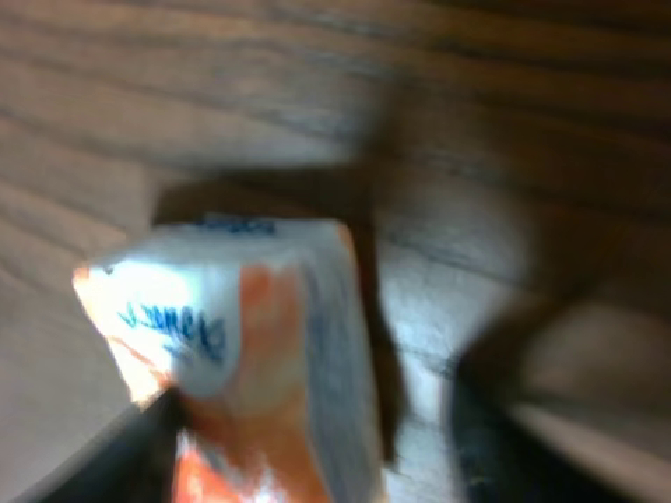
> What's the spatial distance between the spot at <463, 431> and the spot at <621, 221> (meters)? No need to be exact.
0.04 m
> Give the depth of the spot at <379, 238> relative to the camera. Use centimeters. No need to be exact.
9 cm
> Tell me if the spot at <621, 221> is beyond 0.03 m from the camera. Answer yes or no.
yes
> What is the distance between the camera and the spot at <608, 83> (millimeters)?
66 mm
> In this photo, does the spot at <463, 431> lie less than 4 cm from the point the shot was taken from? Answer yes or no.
no
